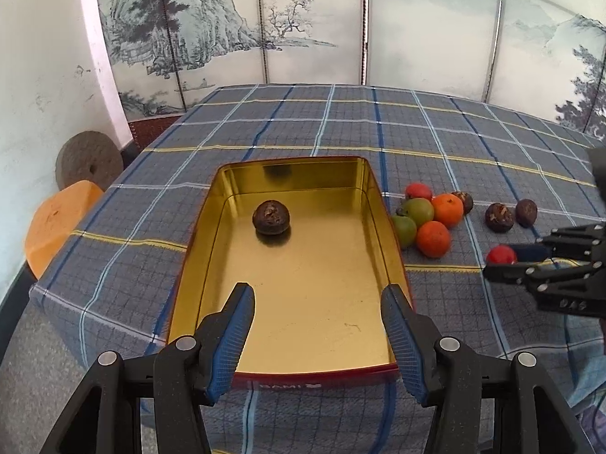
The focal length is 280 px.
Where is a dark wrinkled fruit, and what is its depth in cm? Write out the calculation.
Pixel: (270, 218)
Edge pixels: (252, 217), (289, 217)
Size in pixels = 289 − 252 = 37 px
True size ≈ 3.9 cm
Distance from the camera = focal length × true size ÷ size in pixels = 280 × 3.9 ÷ 37 = 29.5 cm
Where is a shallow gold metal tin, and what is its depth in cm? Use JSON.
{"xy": [318, 282], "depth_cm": 25.6}
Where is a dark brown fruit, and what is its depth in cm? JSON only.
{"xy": [497, 217], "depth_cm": 28.4}
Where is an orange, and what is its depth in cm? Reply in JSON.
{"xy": [432, 237], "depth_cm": 25.8}
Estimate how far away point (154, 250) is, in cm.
28.3
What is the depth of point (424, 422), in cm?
15.5
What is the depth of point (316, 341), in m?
0.21
